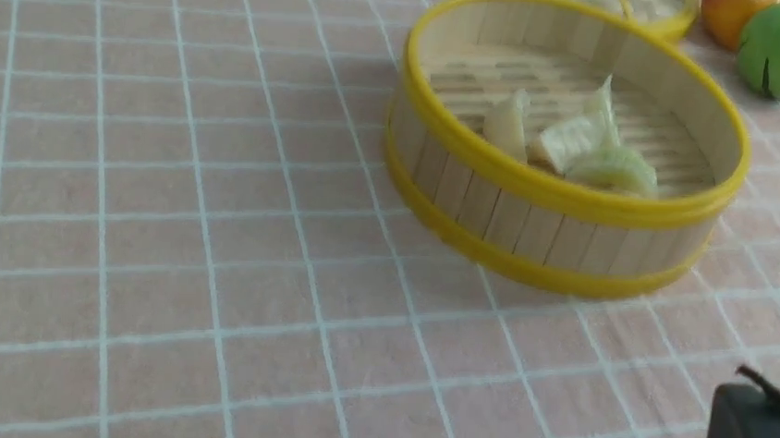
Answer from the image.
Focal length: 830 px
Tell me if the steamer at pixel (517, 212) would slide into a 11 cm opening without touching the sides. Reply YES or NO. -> NO.
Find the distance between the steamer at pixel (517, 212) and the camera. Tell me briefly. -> The steamer at pixel (517, 212) sits 43 cm from the camera.
